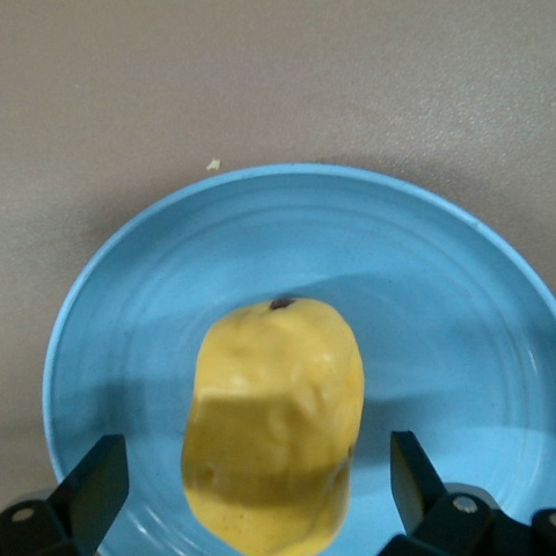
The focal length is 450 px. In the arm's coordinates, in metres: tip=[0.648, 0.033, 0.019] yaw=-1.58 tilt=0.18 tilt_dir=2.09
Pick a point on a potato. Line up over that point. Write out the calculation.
Potato: at (276, 419)
Where the gripper would land: (259, 442)
Offset right in the image ≈ 0.011 m
Offset up in the image ≈ 0.024 m
Image right, in the arm's axes = (cos(yaw), sin(yaw)) = (cos(-1.58), sin(-1.58)) = (-0.009, -1.000)
Image up, in the arm's axes = (-sin(yaw), cos(yaw)) = (1.000, -0.009)
Move = offset right · image right + offset up · image up = 0.011 · (-0.009, -1.000) + 0.024 · (1.000, -0.009) = (0.024, -0.011) m
New position = tip + move = (0.648, 0.033) + (0.024, -0.011) = (0.672, 0.022) m
Distance to move = √(0.024² + (-0.011)²) = 0.026 m
Lined up to begin with (within 0.02 m)? 0.026 ≥ 0.02, so no
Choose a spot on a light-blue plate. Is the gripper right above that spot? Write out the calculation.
Light-blue plate: at (461, 314)
Where the gripper would land: (259, 442)
Offset right in the image ≈ 0.071 m
Offset up in the image ≈ 0.048 m
Image right, in the arm's axes = (cos(yaw), sin(yaw)) = (cos(-1.58), sin(-1.58)) = (-0.009, -1.000)
Image up, in the arm's axes = (-sin(yaw), cos(yaw)) = (1.000, -0.009)
Move = offset right · image right + offset up · image up = 0.071 · (-0.009, -1.000) + 0.048 · (1.000, -0.009) = (0.047, -0.071) m
New position = tip + move = (0.648, 0.033) + (0.047, -0.071) = (0.695, -0.038) m
Distance to move = √(0.047² + (-0.071)²) = 0.085 m
Lined up (within 0.02 m)? 0.085 ≥ 0.02, so no
